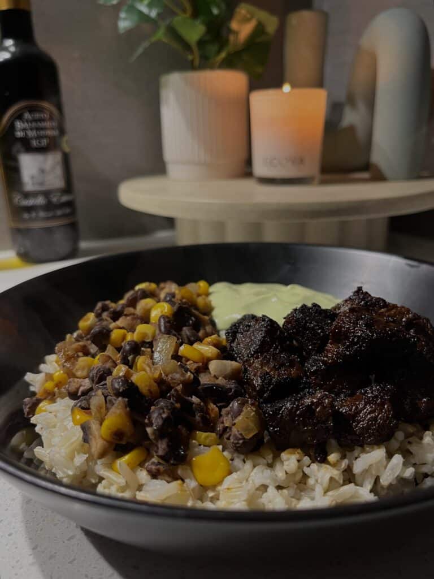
real length of the charred steak piece at (264, 357)? A rough figure will do.
32 mm

How much does the black bean at (220, 392) measure along its longest side? A rough figure will do.
17 mm

How far does the camera sit from the charred steak piece at (264, 357)? A rough figure will do.
276 mm

